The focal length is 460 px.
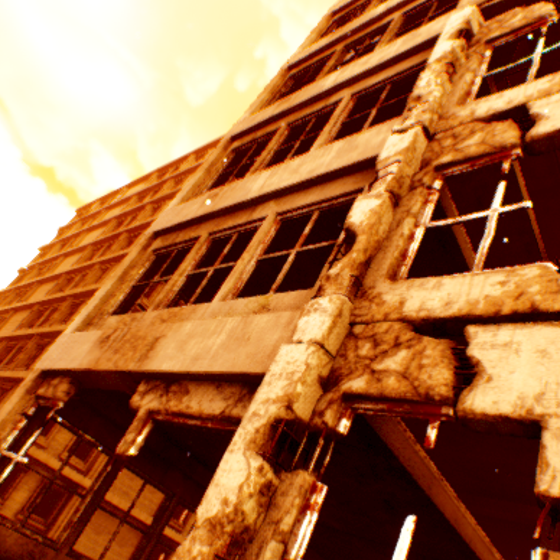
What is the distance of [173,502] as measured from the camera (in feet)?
25.7

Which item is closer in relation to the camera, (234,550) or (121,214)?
(234,550)

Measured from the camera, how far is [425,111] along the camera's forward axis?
5.39 m

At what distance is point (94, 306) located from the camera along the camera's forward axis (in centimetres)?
732

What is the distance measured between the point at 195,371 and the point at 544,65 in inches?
361

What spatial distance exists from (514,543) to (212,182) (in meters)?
13.2

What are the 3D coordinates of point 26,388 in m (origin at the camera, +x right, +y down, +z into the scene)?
(-3.60, 1.57, 6.40)

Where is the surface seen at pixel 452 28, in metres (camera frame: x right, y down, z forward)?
(2.34, -3.36, 6.75)

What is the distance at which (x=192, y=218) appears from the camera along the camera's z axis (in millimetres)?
7606

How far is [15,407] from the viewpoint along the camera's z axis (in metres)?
6.24

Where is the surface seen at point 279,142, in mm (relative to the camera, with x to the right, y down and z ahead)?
(-20, -2371, 8505)

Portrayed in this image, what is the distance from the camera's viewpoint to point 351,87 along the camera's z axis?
8.17 meters

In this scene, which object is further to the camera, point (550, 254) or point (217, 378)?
point (550, 254)

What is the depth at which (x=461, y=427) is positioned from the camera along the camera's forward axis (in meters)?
9.37

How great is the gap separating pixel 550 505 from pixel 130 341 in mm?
4657

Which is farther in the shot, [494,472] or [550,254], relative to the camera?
[550,254]

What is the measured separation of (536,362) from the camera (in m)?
2.56

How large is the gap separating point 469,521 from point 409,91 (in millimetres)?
6707

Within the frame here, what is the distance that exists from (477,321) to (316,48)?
10.0 m

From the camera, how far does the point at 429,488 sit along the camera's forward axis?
192 inches

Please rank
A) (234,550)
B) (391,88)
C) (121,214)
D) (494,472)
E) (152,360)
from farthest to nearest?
1. (121,214)
2. (494,472)
3. (391,88)
4. (152,360)
5. (234,550)

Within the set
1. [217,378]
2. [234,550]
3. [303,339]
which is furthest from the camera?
[217,378]

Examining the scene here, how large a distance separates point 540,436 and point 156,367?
3.56 m
